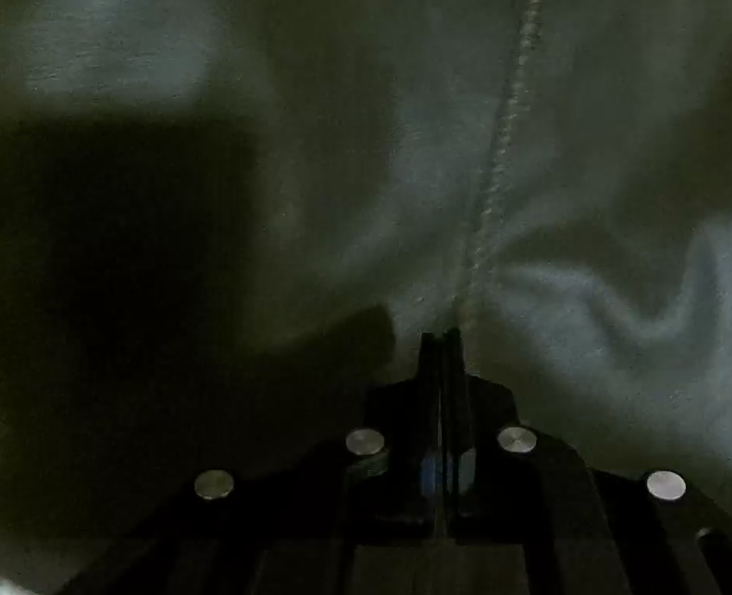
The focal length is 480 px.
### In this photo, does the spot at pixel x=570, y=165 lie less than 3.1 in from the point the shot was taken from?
No.

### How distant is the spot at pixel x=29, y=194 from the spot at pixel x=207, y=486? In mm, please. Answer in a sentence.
The estimated distance from the spot at pixel x=29, y=194 to the spot at pixel x=207, y=486 is 92 mm.

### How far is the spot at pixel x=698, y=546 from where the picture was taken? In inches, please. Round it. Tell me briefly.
The spot at pixel x=698, y=546 sits 2 in from the camera.

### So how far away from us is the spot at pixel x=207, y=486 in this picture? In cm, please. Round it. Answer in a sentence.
The spot at pixel x=207, y=486 lies at roughly 7 cm from the camera.

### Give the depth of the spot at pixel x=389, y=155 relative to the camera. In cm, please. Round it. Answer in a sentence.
Looking through the camera, the spot at pixel x=389, y=155 is about 13 cm away.

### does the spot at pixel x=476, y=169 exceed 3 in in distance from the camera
Yes.

